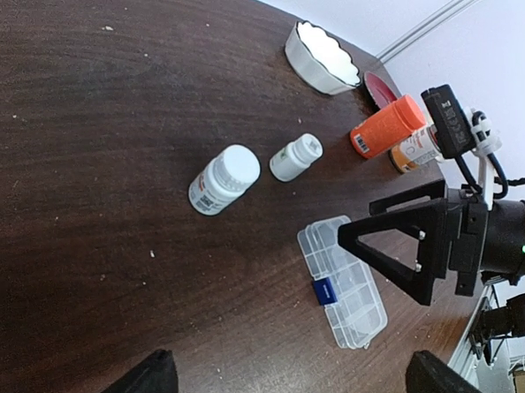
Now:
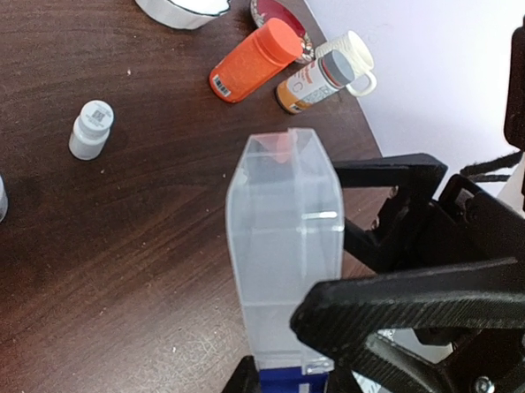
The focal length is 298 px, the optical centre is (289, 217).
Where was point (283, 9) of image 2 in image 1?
[383, 85]
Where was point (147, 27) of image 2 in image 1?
[302, 88]
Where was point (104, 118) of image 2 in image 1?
[317, 149]
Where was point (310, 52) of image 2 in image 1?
hidden
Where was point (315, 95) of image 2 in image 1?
[424, 158]
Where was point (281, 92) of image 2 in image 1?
[395, 154]
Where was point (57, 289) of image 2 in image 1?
[263, 278]
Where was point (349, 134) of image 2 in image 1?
hidden
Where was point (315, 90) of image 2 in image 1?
[425, 154]
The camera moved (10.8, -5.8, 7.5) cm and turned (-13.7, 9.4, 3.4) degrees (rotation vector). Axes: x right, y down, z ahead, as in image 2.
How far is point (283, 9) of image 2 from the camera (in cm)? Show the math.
Match in image 1: (383, 85)
Lens distortion: too large to triangulate
Depth ≈ 46.9 cm
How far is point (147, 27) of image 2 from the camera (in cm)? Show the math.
Match in image 1: (302, 88)
Lens distortion: too large to triangulate
Depth ≈ 27.0 cm
